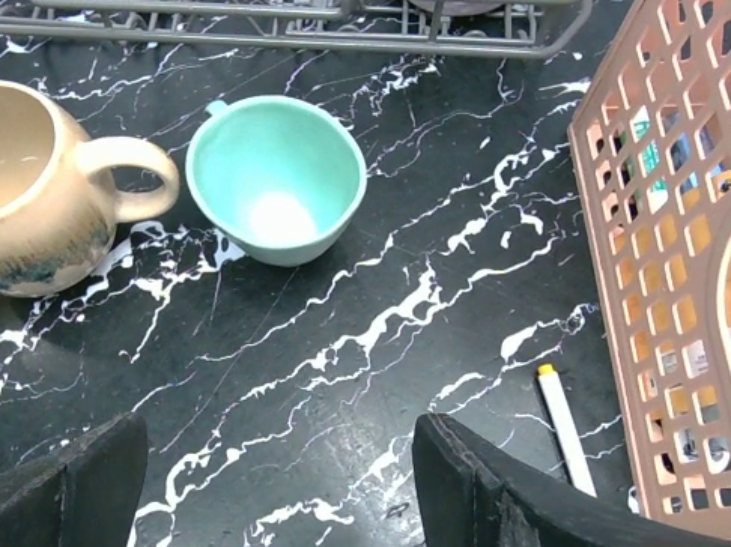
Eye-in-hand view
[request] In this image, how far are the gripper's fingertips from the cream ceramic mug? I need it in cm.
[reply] 27.2 cm
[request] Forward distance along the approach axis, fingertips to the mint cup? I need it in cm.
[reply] 21.8 cm
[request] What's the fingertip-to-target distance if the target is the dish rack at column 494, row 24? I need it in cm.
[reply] 36.6 cm
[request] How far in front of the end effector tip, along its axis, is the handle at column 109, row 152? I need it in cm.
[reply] 17.8 cm
